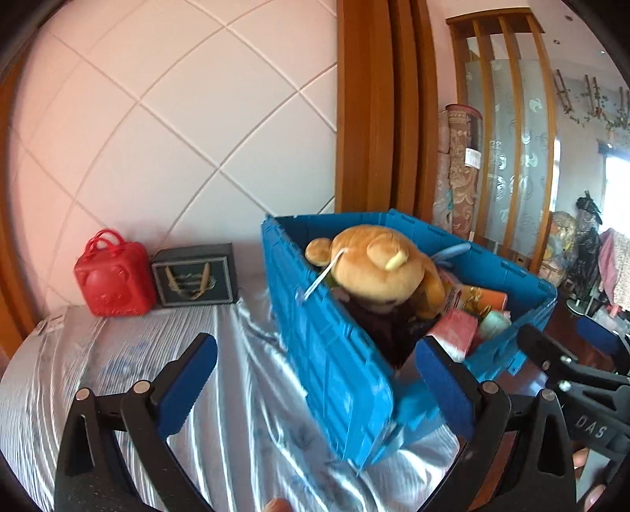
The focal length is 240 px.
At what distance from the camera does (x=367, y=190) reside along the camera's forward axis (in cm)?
85.5

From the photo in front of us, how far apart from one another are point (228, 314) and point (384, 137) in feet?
2.586

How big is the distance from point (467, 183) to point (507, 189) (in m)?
0.280

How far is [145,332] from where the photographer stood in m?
0.564

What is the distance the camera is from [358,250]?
10.13 inches

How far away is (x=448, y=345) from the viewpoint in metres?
0.198

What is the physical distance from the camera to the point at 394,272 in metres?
0.243

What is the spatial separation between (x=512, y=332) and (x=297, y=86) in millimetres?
926

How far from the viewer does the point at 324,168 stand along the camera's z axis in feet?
2.783

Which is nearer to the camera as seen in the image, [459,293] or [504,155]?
[459,293]

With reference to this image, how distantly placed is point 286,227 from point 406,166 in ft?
1.730

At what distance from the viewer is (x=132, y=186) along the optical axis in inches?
25.47

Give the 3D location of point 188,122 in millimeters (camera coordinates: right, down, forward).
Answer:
(-435, -491, 644)

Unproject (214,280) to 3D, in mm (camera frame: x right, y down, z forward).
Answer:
(-299, 46, 683)

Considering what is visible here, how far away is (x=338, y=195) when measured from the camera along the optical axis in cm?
86.8

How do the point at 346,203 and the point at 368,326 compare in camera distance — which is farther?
the point at 346,203

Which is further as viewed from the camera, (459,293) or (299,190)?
(299,190)

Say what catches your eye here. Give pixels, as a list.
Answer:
- desk [118, 378]
